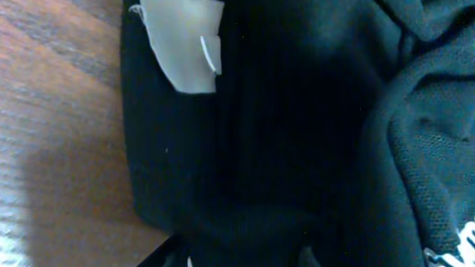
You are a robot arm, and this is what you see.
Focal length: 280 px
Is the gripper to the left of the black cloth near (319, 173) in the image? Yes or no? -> Yes.
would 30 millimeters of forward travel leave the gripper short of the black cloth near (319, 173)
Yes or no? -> No.
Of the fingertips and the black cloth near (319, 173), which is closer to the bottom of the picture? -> The fingertips.
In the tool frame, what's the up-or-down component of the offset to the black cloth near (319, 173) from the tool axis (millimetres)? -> Up 21 millimeters.
